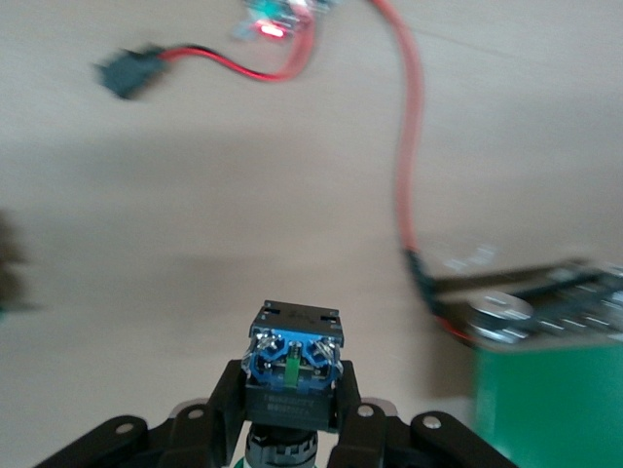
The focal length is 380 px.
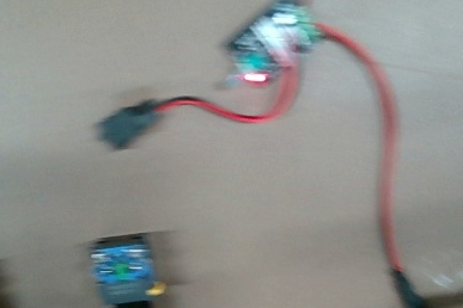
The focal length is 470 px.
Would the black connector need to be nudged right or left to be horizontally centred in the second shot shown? right
